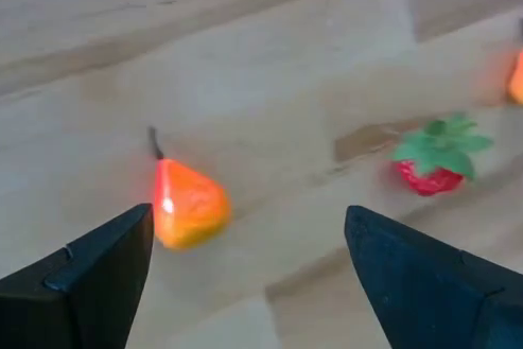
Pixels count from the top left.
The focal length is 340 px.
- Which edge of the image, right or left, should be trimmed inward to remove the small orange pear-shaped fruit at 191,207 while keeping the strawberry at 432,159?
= left
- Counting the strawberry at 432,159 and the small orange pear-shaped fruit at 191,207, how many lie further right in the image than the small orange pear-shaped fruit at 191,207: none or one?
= one
